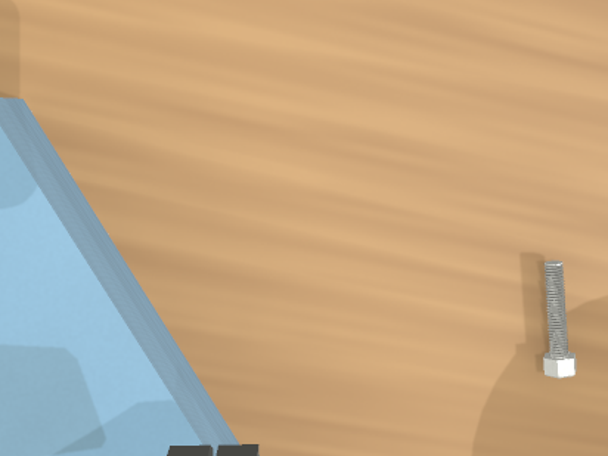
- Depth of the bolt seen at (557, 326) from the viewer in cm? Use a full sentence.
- Measured from the camera, the bolt seen at (557, 326) is 18.8 centimeters away.
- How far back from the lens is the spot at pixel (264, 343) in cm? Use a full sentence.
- The spot at pixel (264, 343) has a depth from the camera of 18.5 centimeters.
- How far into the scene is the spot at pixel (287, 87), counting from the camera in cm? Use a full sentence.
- In camera coordinates, the spot at pixel (287, 87) has a depth of 17.9 centimeters.
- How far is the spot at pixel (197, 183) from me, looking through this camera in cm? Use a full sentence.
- The spot at pixel (197, 183) appears at a camera distance of 17.9 centimeters.
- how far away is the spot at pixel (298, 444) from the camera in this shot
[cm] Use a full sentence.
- From the lens, the spot at pixel (298, 444) is about 18.9 centimeters away.
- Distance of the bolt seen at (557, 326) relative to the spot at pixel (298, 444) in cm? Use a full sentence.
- Between the spot at pixel (298, 444) and the bolt seen at (557, 326), the distance is 5.9 centimeters.
